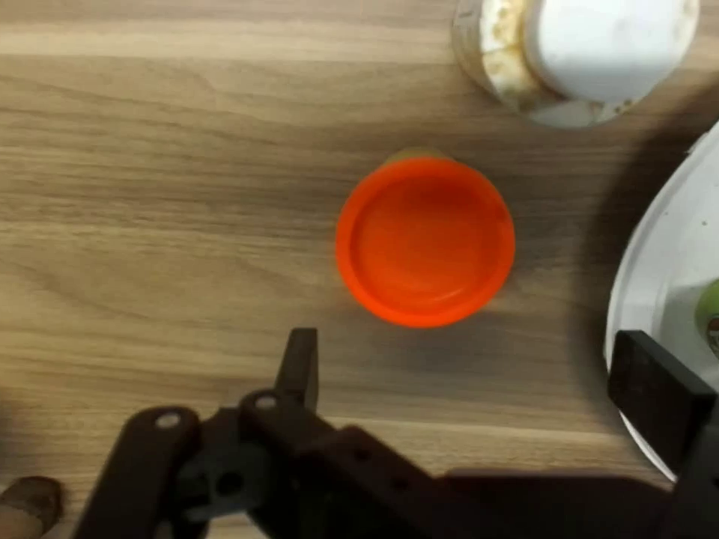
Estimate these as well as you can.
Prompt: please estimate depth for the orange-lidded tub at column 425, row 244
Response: 0.160 m

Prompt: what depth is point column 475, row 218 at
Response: 0.155 m

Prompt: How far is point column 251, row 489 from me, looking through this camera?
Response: 0.115 m

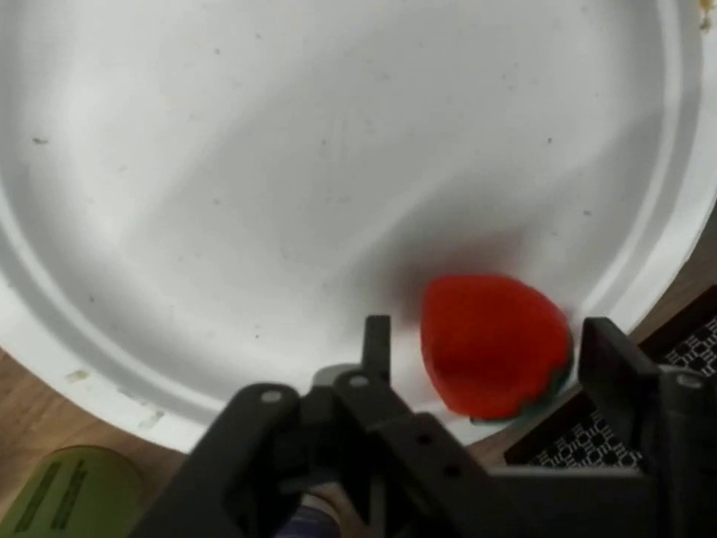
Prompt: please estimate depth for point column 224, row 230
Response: 0.168 m

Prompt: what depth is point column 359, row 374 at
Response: 0.124 m

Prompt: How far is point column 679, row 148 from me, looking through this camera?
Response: 0.150 m

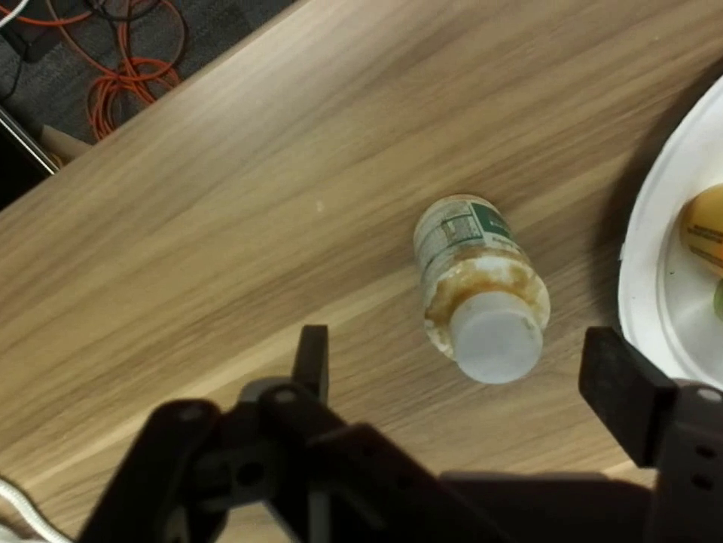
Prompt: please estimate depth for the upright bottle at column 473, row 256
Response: 0.179 m

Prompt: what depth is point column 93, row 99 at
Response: 1.293 m

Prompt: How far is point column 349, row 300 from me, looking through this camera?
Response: 0.269 m

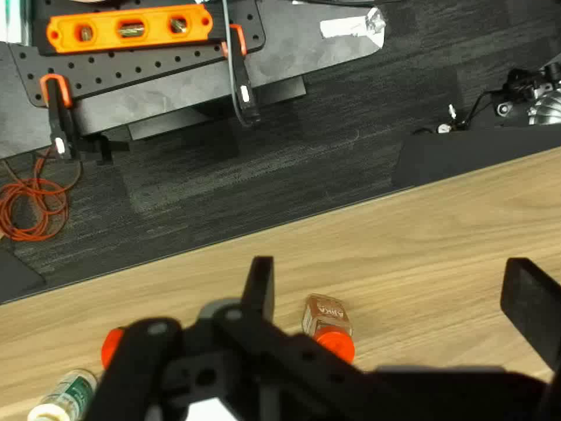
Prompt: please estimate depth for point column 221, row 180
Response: 1.541 m

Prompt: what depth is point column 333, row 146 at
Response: 1.524 m

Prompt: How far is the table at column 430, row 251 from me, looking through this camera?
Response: 0.515 m

